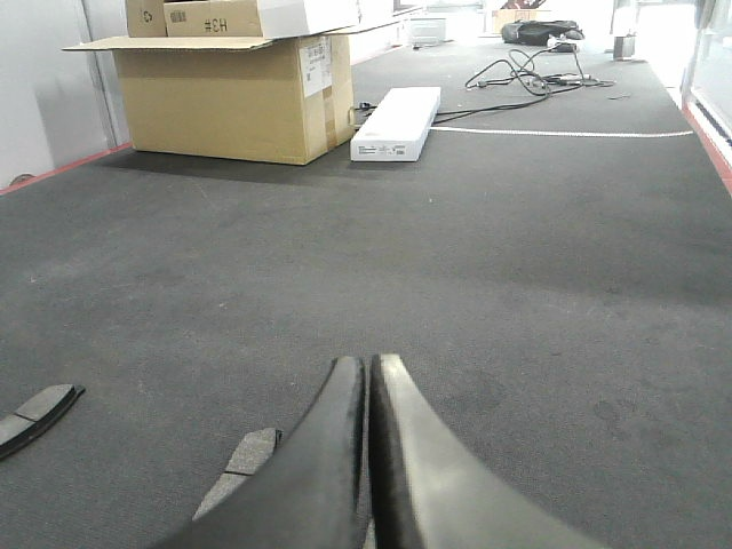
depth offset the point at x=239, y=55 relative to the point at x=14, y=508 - 678 mm
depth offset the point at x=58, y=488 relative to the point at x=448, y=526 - 363 mm
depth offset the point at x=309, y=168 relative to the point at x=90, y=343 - 535 mm
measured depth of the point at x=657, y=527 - 372 mm
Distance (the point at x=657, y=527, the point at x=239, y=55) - 1015 mm
